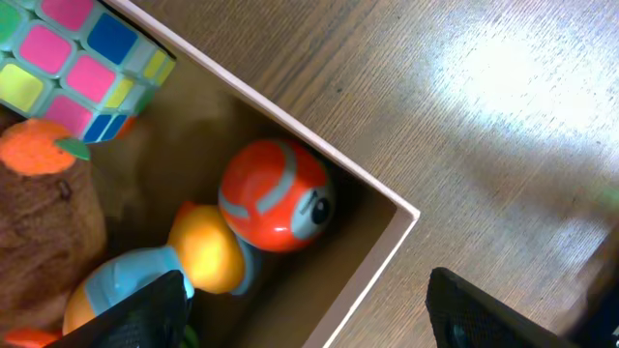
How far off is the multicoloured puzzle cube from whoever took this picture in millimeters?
128 millimetres
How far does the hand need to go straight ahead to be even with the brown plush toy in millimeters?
34 millimetres
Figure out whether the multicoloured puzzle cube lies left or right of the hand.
left
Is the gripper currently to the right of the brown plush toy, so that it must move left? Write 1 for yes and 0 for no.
1
